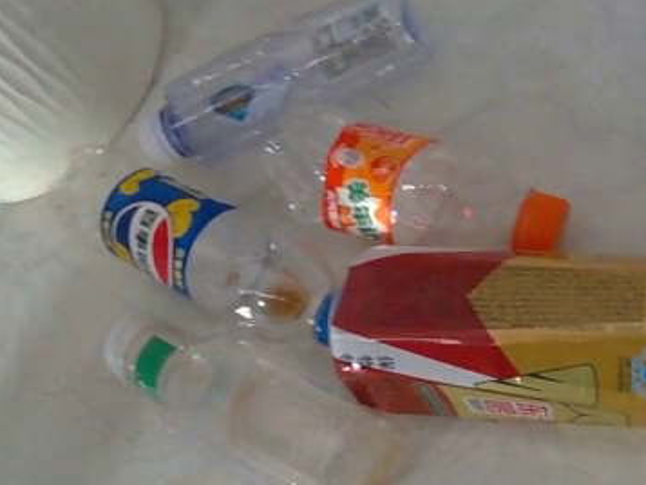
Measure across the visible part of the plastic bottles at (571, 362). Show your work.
Physical size ≈ 6.5 cm
Edges: (569, 421), (575, 255)
Apparent size = √((575 − 569)² + (421 − 255)²) = 166 px
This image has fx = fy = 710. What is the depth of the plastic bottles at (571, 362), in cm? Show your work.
Distance from the camera = focal length × physical size ÷ apparent size = 710 × 6.5 ÷ 166 = 27.8 cm
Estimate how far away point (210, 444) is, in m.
0.386
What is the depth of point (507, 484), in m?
0.314
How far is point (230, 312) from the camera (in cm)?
37.1
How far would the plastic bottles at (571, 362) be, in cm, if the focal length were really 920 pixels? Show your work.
Distance from the camera = focal length × physical size ÷ apparent size = 920 × 6.5 ÷ 166 = 36.0 cm
